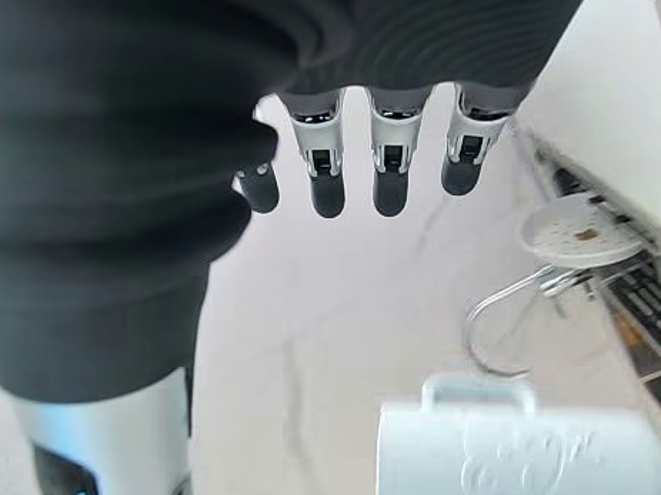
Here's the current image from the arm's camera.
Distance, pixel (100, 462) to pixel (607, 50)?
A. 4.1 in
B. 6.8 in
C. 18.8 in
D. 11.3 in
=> C. 18.8 in
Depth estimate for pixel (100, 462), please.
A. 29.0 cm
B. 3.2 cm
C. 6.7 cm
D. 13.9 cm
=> C. 6.7 cm
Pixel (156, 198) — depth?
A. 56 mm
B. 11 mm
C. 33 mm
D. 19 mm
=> A. 56 mm
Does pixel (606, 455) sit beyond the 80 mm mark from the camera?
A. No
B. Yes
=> B. Yes
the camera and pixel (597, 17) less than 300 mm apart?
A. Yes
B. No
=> B. No
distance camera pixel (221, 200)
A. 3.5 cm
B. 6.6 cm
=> B. 6.6 cm
